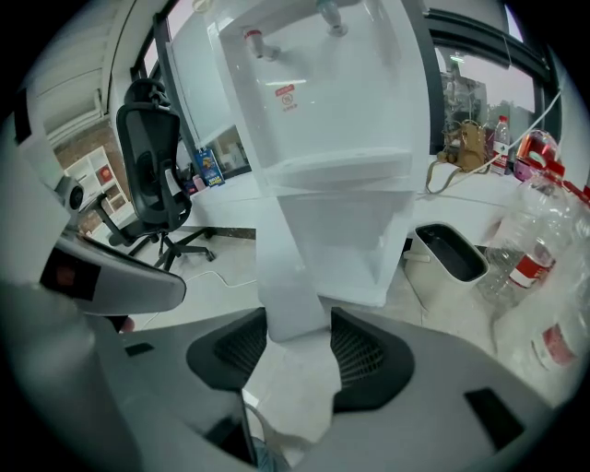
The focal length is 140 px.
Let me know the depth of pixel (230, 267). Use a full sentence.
The camera sees pixel (230, 267) at a depth of 75.7 cm.
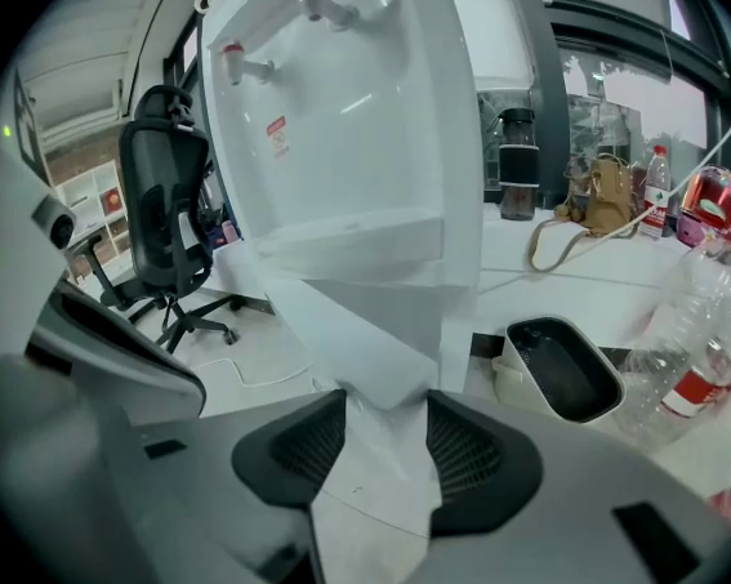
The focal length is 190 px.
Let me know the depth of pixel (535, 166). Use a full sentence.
The camera sees pixel (535, 166) at a depth of 29.6 cm.
